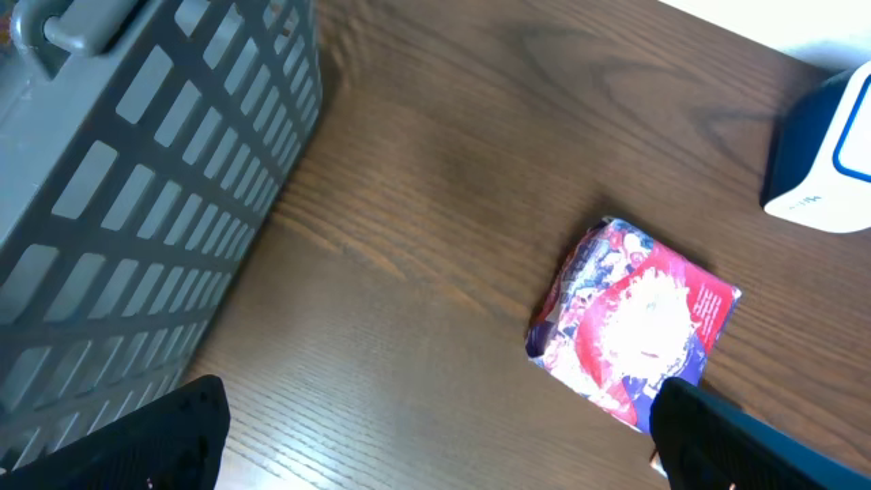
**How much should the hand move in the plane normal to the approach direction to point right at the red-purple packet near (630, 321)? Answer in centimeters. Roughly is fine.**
It's 14 cm right and 12 cm down in the gripper's frame.

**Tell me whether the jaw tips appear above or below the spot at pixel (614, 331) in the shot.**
In the shot, the jaw tips are below the spot at pixel (614, 331).

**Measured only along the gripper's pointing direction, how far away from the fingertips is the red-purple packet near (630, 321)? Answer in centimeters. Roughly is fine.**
Looks like 19 cm.

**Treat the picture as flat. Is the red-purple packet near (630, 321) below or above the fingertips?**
The red-purple packet near (630, 321) appears above the fingertips in the picture.

